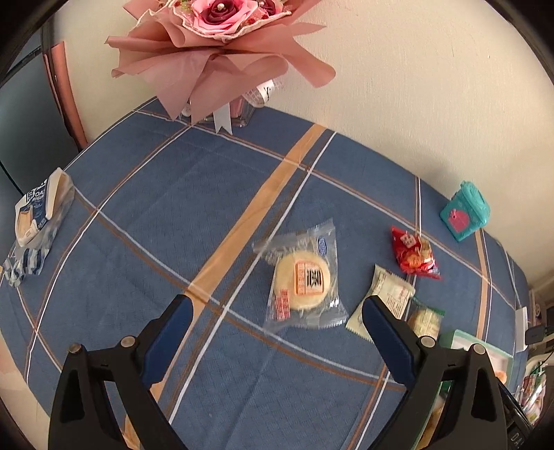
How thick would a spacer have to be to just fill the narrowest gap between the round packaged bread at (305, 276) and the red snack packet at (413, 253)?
9.9 centimeters
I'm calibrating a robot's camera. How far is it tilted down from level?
58°
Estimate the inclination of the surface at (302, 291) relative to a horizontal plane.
29°
